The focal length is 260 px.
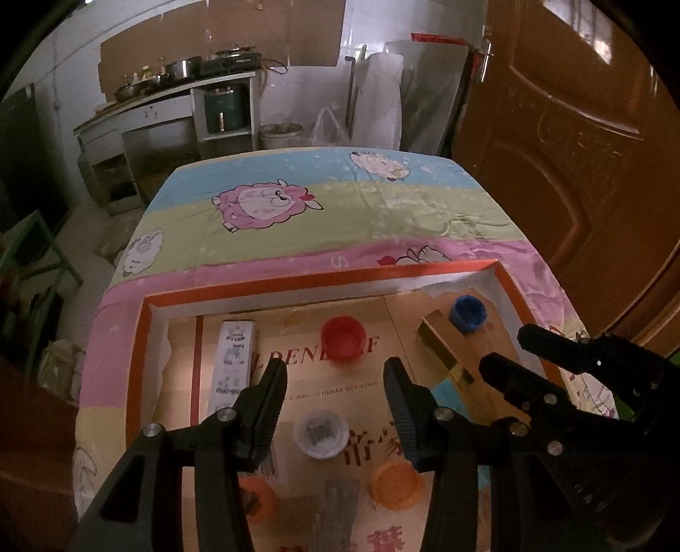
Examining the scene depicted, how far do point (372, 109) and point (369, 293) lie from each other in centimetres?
122.9

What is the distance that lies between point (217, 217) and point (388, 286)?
0.206 meters

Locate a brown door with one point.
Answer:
(574, 149)

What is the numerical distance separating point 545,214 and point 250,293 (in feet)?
2.302

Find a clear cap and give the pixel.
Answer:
(321, 433)

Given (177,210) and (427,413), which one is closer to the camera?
(427,413)

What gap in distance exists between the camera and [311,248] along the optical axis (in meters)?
0.244

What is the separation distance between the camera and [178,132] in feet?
3.985

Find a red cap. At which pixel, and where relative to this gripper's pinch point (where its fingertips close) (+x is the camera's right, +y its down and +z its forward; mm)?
[343, 338], offset (5, -7, 46)

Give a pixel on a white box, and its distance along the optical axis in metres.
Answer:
(234, 361), 0.154 metres

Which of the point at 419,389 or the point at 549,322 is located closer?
the point at 419,389

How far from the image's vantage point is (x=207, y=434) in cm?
6.4

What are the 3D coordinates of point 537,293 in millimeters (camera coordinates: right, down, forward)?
(233, -4, 237)

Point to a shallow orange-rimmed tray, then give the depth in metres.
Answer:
(298, 283), 0.181 metres

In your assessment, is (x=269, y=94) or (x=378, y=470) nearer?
(x=378, y=470)

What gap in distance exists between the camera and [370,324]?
0.638 feet

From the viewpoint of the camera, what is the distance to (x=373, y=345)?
0.603 ft

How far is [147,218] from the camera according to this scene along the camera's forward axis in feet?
0.879

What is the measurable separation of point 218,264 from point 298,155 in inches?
10.10

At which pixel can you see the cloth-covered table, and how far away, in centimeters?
[340, 204], 29.2 centimeters

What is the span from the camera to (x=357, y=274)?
187mm

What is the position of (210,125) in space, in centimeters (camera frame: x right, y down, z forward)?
(-73.6, -99.8, 114.5)

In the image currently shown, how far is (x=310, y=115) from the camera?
152.0 centimetres
